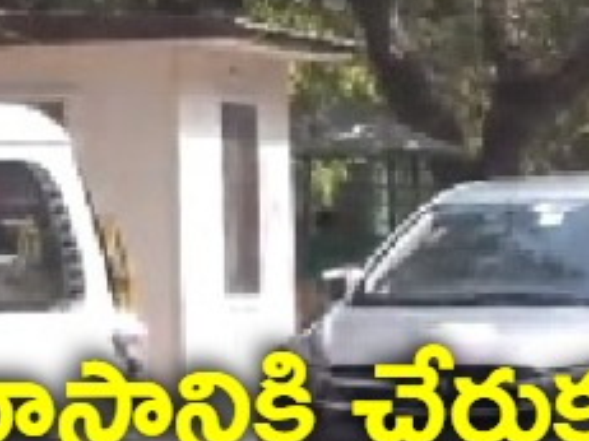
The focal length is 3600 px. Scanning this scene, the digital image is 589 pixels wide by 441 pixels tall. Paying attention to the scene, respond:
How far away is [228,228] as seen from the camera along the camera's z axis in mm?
23552

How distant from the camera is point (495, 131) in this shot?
32.5 metres

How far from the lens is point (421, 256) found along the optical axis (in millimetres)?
17298

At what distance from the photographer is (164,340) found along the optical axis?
22.8 meters

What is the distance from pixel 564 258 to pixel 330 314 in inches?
44.5

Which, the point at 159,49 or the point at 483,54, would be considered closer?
the point at 159,49

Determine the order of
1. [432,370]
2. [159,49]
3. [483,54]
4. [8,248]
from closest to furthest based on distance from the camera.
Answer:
[8,248] < [432,370] < [159,49] < [483,54]

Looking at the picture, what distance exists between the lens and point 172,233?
22748 mm

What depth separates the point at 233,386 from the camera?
18.9 meters

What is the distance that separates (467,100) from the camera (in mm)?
36810

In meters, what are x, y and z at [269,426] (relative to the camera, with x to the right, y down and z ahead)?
(-0.12, 0.95, 16.57)

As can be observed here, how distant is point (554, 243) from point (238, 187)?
6945mm

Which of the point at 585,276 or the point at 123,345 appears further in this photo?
the point at 585,276

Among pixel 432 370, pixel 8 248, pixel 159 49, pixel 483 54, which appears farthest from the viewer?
pixel 483 54

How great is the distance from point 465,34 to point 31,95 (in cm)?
1337

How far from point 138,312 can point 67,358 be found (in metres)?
9.92

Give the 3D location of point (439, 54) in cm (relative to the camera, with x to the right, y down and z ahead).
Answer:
(144, -164, 3588)

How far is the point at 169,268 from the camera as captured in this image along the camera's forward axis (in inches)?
897

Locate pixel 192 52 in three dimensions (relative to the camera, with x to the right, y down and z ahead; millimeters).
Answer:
(-644, -1062, 22769)

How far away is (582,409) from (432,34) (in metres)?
19.8

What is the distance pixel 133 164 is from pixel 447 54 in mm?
13582

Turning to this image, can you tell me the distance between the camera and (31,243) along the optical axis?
12.9 meters
